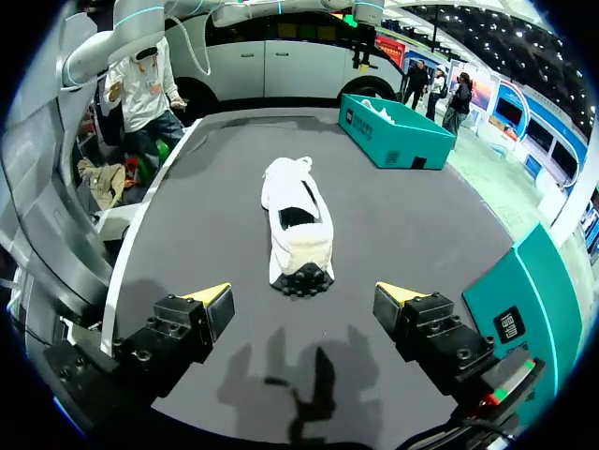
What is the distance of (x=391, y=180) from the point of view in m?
0.493

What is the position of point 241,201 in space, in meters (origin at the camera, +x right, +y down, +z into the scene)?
(-0.129, -0.031, 0.401)

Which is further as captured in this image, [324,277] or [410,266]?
[410,266]

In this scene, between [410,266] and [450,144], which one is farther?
[450,144]

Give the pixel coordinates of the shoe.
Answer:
(298, 220)

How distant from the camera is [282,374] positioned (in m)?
0.184

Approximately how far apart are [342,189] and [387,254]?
0.614ft

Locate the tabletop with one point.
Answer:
(216, 187)

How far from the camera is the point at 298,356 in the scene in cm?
20.3

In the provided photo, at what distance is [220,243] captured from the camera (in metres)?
0.323

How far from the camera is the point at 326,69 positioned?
6.727ft

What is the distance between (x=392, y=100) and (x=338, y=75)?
1.027m

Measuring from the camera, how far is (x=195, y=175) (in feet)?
1.524

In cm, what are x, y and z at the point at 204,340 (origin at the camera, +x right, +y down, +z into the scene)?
(-4.7, 5.9, 7.2)

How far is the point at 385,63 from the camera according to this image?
2.048m

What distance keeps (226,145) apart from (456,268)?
2.331ft

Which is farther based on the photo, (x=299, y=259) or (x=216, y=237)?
(x=216, y=237)

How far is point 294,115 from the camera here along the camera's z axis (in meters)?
0.831

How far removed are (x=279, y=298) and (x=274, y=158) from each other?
386mm
